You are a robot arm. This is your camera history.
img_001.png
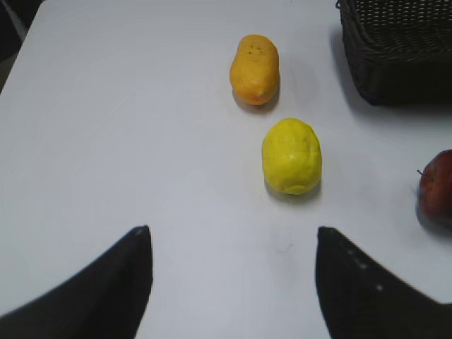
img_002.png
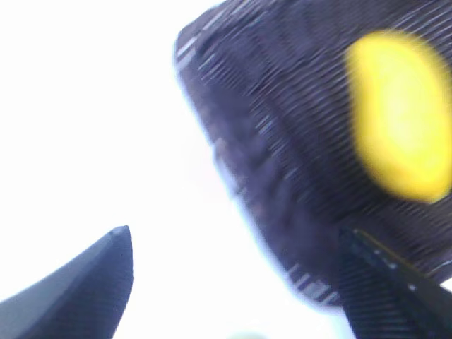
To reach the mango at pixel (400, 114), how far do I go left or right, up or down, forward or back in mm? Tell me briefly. 106 mm right, 22 mm up and 117 mm forward, relative to the hand.
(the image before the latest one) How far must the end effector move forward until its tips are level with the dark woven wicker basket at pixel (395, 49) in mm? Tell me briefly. 271 mm from the fingertips.
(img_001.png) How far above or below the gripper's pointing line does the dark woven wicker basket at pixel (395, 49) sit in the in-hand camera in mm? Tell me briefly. That's 53 mm up, gripper frame.
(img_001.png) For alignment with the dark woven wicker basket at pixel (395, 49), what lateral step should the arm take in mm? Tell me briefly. Roughly 166 mm right for the dark woven wicker basket at pixel (395, 49).
